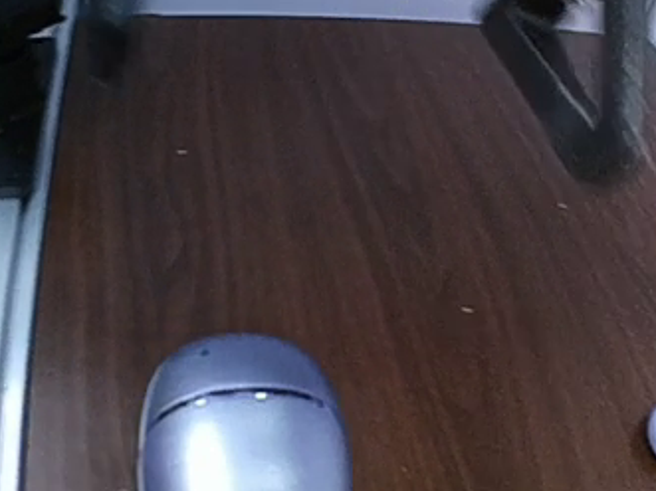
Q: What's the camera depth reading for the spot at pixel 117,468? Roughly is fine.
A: 35 cm
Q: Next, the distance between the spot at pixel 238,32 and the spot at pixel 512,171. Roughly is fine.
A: 29 cm
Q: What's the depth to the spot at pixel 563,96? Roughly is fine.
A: 14 cm
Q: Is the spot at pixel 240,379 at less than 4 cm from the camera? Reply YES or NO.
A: NO
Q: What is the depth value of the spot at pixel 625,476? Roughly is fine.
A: 40 cm
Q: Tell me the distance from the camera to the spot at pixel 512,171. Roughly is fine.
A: 57 cm
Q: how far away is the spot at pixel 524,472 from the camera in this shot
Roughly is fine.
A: 39 cm
